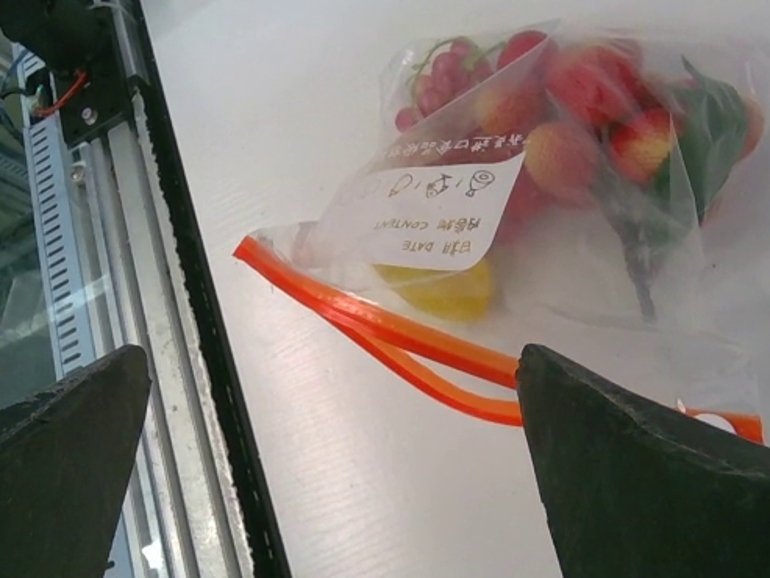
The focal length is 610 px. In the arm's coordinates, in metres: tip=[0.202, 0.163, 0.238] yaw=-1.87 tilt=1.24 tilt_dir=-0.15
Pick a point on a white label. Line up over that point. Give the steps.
White label: pixel (416, 217)
Where the gripper would land: (488, 431)
Offset right in the picture ~ -0.001 m
Offset up in the picture ~ 0.076 m
Picture right, in the arm's axes = (cos(yaw), sin(yaw)) = (cos(-1.87), sin(-1.87)) = (-0.295, -0.956)
Picture up, in the arm's axes = (-sin(yaw), cos(yaw)) = (0.956, -0.295)
Move = offset right * picture right + offset up * picture up = -0.001 * (-0.295, -0.956) + 0.076 * (0.956, -0.295) = (0.073, -0.021) m
New position = tip + move = (0.202, 0.163) + (0.073, -0.021) = (0.275, 0.142) m
Distance to move = sqrt(0.073**2 + (-0.021)**2) = 0.076 m
Lined up before moving (within 0.02 m)? 0.076 >= 0.02, so no
